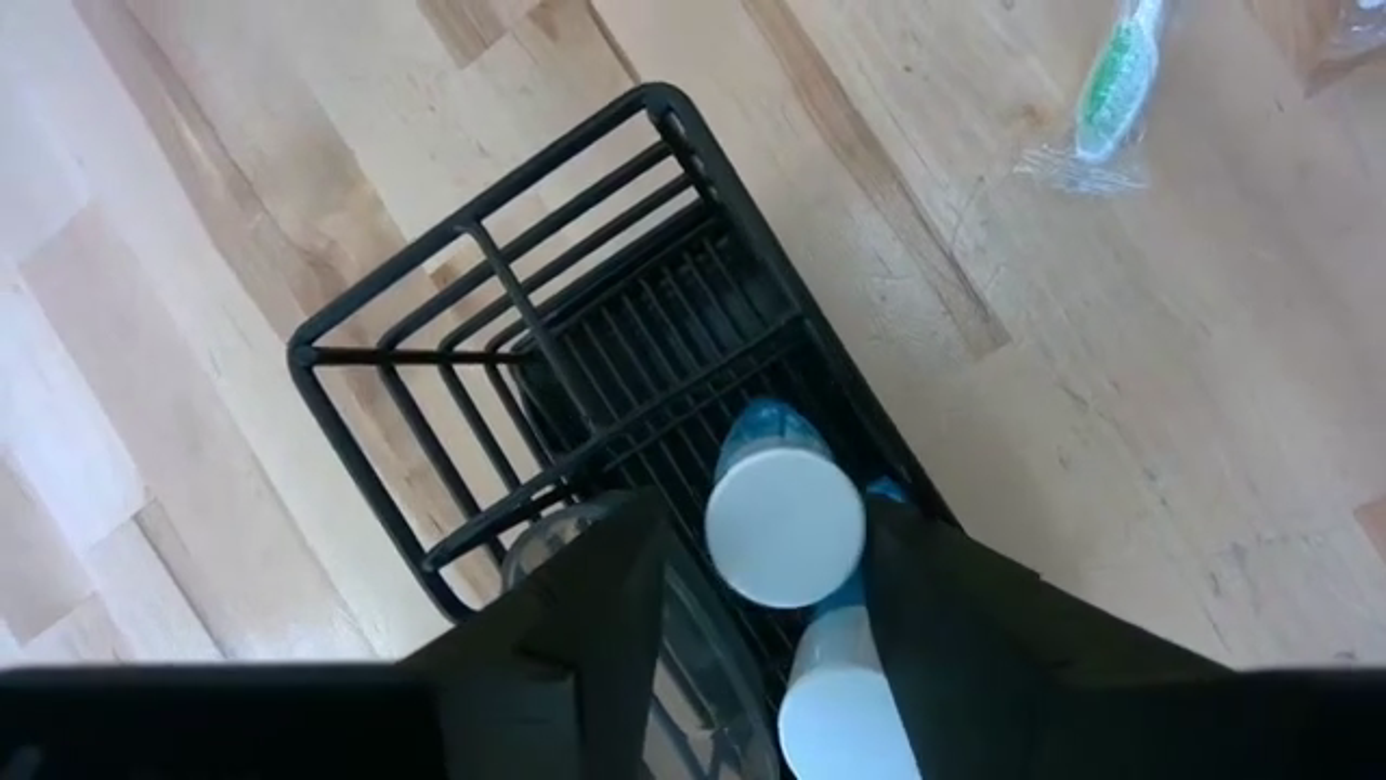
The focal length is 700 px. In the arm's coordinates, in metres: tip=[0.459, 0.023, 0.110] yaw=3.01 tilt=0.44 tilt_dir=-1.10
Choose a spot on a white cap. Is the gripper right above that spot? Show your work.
White cap: pixel (787, 516)
Where the gripper would land: (764, 518)
Error right in the image ≈ 0.006 m
Error up in the image ≈ 0.003 m
Image right, in the arm's axes = (cos(yaw), sin(yaw)) = (cos(3.01), sin(3.01)) = (-0.991, 0.131)
Image up, in the arm's axes = (-sin(yaw), cos(yaw)) = (-0.131, -0.991)
Move = error right × image right + error up × image up = 0.006 × (-0.991, 0.131) + 0.003 × (-0.131, -0.991) = (-0.006, -0.002) m
Goal = tip + move = (0.459, 0.023) + (-0.006, -0.002) = (0.453, 0.021) m
Distance to move = √((-0.006)² + (-0.002)²) = 0.006 m
Lined up (within 0.02 m)? 0.006 < 0.02, so yes
